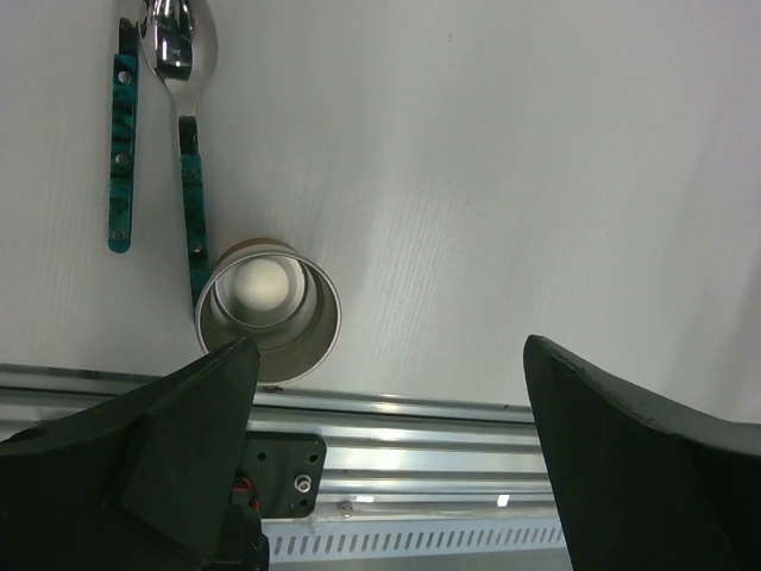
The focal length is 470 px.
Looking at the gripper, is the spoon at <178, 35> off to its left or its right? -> left
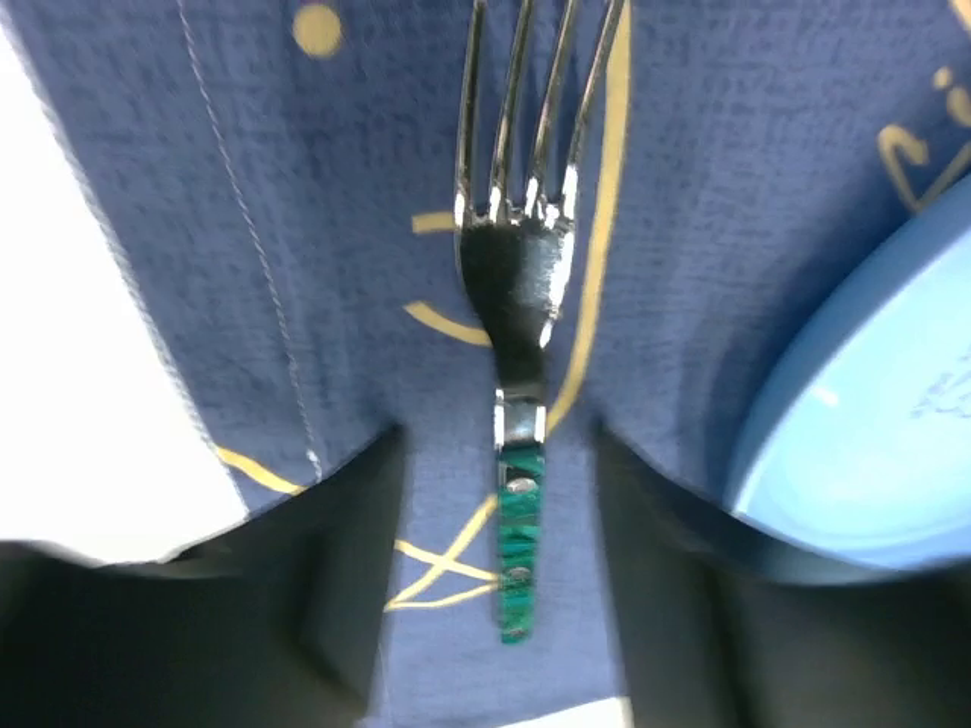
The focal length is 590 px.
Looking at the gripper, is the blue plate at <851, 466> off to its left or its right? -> right
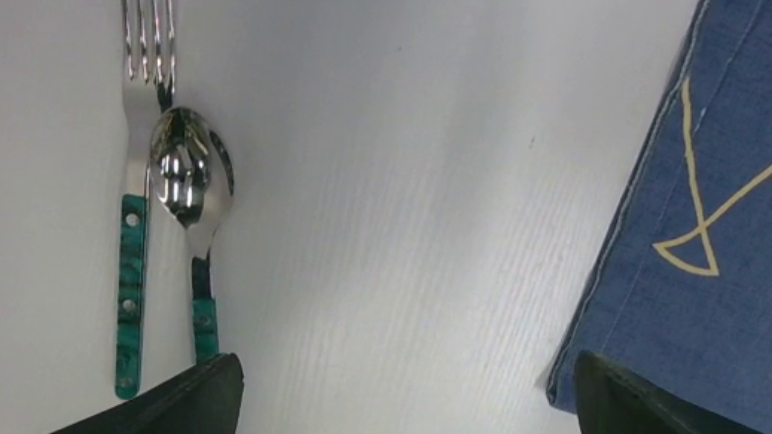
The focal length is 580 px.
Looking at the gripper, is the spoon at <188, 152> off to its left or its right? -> left
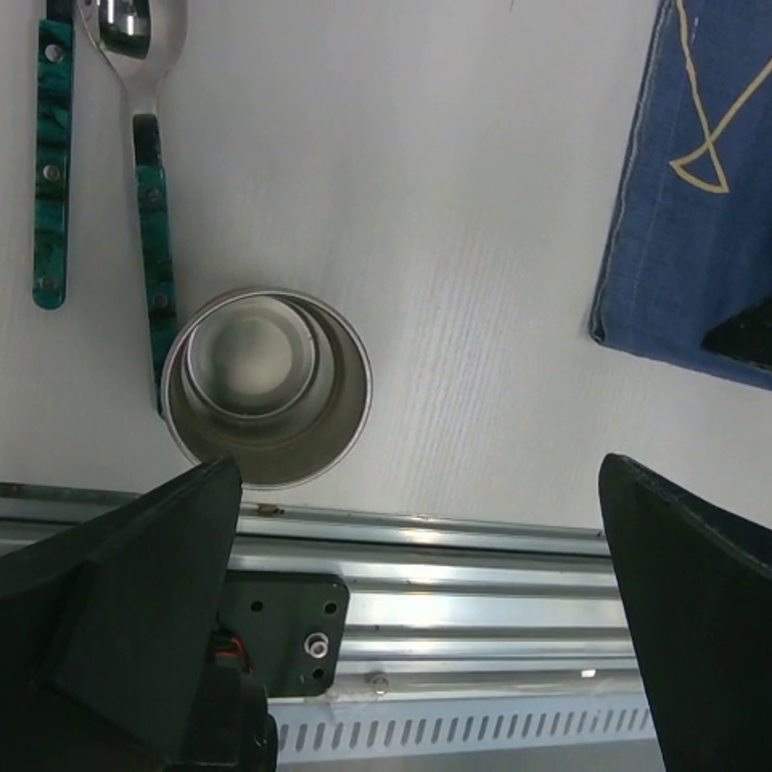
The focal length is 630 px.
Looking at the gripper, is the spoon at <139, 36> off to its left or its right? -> left
